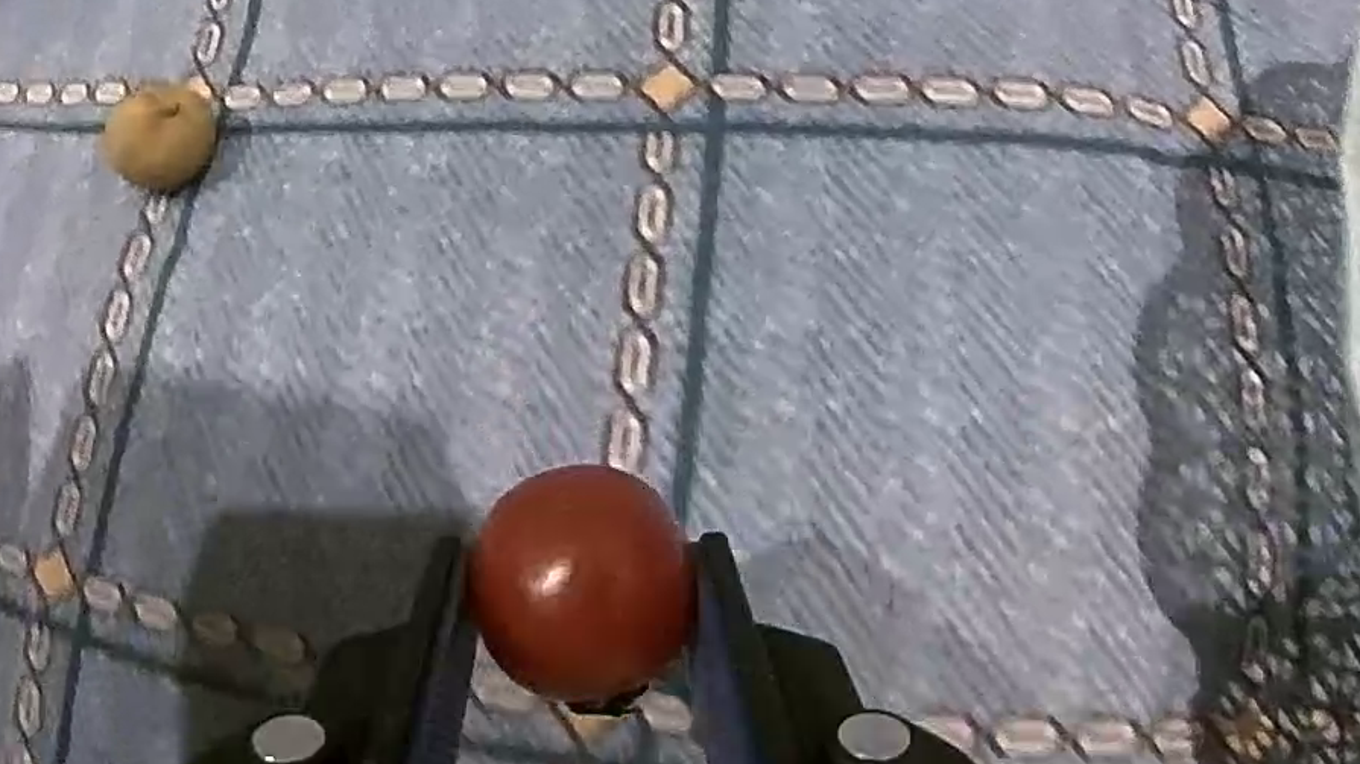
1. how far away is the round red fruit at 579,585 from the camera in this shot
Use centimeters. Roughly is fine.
about 10 centimeters
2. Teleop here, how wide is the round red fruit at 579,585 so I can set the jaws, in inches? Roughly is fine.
about 1 inch
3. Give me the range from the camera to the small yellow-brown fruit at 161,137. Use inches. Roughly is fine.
about 8 inches
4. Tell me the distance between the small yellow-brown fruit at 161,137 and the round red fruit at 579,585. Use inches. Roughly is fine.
about 6 inches
